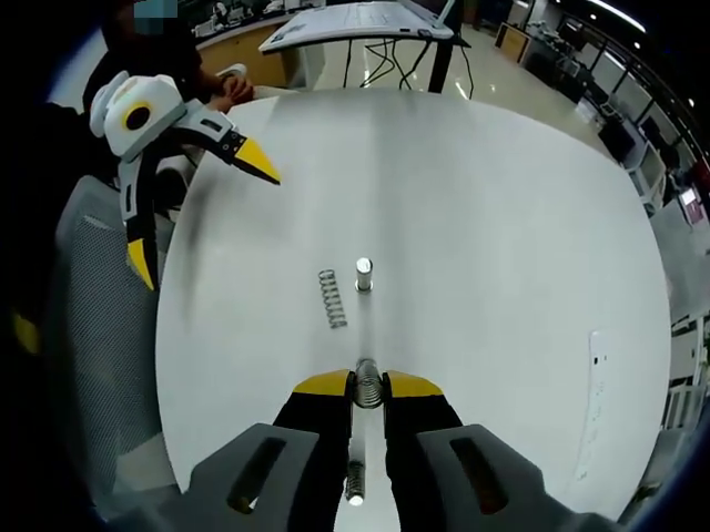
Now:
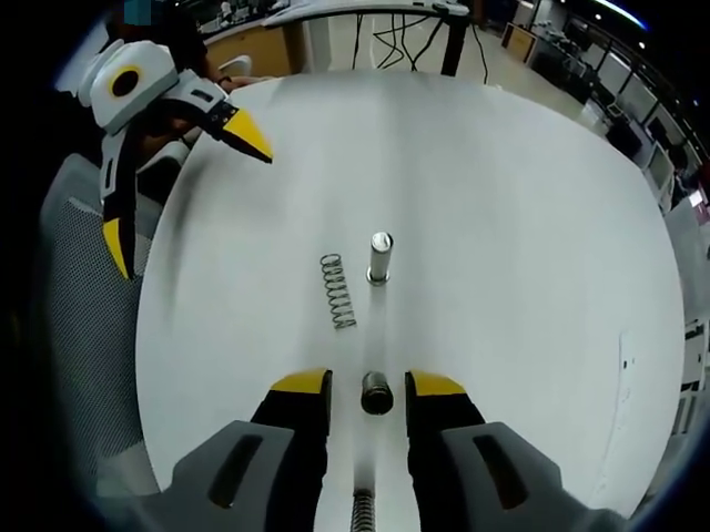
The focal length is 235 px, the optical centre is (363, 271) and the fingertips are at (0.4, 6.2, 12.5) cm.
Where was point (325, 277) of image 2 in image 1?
[322, 288]
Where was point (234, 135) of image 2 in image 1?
[245, 162]
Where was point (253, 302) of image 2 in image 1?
[263, 309]
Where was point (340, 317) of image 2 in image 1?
[334, 320]
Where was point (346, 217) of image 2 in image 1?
[338, 236]
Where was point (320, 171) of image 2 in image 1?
[317, 192]
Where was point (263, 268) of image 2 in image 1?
[271, 280]
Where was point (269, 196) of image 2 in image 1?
[273, 214]
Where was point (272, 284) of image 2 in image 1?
[279, 293]
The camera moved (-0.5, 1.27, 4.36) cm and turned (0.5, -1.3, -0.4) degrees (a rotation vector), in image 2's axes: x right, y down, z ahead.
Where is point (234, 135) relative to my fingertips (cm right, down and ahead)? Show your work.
In image 1: (245, 162)
Lens distortion: too large to triangulate
Estimated depth ≈ 13.6 cm
Right of the camera ≈ -9.7 cm
Down from the camera ≈ -10.2 cm
From the fingertips = (right, down, depth) − fingertips = (-9.7, -10.2, 13.6) − (0.4, 6.2, 12.5) = (-10.1, -16.4, 1.1) cm
Between the fingers? no
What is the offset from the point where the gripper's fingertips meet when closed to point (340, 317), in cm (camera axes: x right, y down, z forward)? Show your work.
In image 1: (334, 320)
Lens distortion: small
Without the rotation = (334, 320) rotated by (-0.5, 1.3, 0.4) degrees = (339, 322)
Shift in y = 322 − 317 = 5 px, too small to triangulate
Estimated depth ≈ 16.7 cm
Right of the camera = (x − centre x) × depth / focal length = (340 − 363) × 16.7 / 235 = -1.6 cm
Down from the camera = (y − centre y) × depth / focal length = (317 − 271) × 16.7 / 235 = 3.3 cm
From the fingertips = (right, down, depth) − fingertips = (-1.6, 3.3, 16.7) − (0.4, 6.2, 12.5) = (-2.0, -2.9, 4.2) cm
Between the fingers? no
